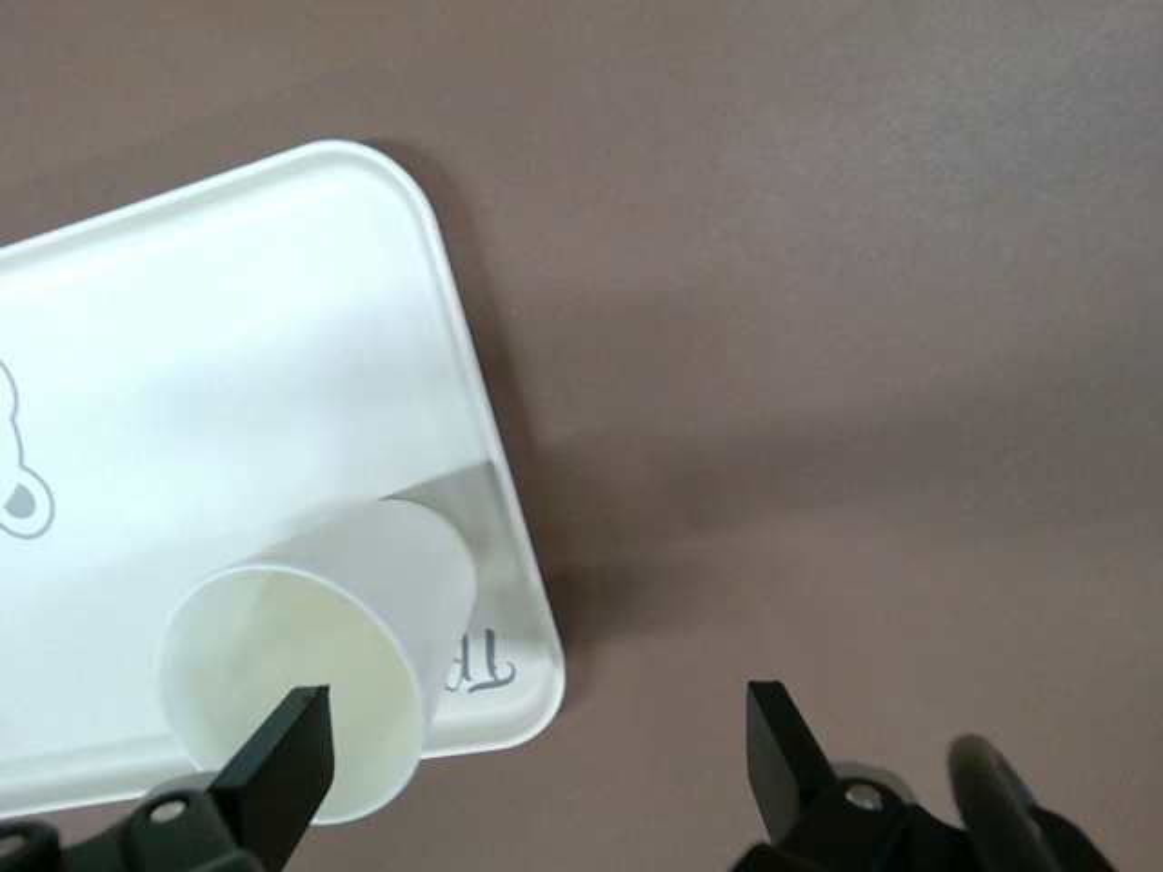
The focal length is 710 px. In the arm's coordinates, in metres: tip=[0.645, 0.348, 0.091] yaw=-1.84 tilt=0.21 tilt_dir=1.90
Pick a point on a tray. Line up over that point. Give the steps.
Tray: at (240, 362)
Going straight down, the gripper lands at: (596, 546)
Offset right in the picture ≈ -0.126 m
Offset up in the picture ≈ 0.067 m
Picture right, in the arm's axes = (cos(yaw), sin(yaw)) = (cos(-1.84), sin(-1.84)) = (-0.266, -0.964)
Picture up, in the arm's axes = (-sin(yaw), cos(yaw)) = (0.964, -0.266)
Move = offset right * picture right + offset up * picture up = -0.126 * (-0.266, -0.964) + 0.067 * (0.964, -0.266) = (0.098, 0.104) m
Goal = tip + move = (0.645, 0.348) + (0.098, 0.104) = (0.743, 0.452) m
Distance to move = sqrt(0.098^2 + 0.104^2) = 0.143 m
Lined up already (within 0.02 m)? 0.143 >= 0.02, so no
